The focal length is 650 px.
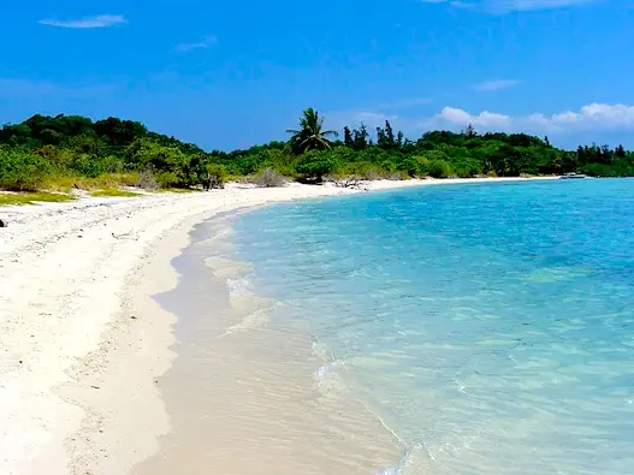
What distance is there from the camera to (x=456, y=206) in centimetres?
4179

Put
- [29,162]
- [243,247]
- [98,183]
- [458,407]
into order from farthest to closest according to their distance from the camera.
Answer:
1. [98,183]
2. [29,162]
3. [243,247]
4. [458,407]

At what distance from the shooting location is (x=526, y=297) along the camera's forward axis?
11.7 m

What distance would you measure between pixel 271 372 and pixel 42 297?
410 cm

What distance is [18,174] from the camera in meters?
32.8

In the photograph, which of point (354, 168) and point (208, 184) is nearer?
point (208, 184)

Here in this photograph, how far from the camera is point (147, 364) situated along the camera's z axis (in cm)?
706

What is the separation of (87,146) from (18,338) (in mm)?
72571

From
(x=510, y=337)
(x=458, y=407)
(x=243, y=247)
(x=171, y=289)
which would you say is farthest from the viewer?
(x=243, y=247)

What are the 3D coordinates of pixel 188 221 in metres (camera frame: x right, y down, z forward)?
(-5.38, -0.65, 27.13)

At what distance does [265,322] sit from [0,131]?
264 ft

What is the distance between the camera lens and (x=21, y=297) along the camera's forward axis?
910cm

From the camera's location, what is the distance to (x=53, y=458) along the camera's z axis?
173 inches

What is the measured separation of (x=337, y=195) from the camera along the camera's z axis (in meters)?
57.8

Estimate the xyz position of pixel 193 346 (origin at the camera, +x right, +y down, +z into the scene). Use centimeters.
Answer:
(-154, 136, 809)

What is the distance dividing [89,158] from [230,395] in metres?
47.9

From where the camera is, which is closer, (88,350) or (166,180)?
(88,350)

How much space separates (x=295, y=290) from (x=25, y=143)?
223ft

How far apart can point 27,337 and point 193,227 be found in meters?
17.7

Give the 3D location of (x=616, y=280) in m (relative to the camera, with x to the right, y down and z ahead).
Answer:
(6.20, 0.90, 13.69)

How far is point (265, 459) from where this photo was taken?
488 cm

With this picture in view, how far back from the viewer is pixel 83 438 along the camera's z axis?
485cm

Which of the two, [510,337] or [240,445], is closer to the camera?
[240,445]
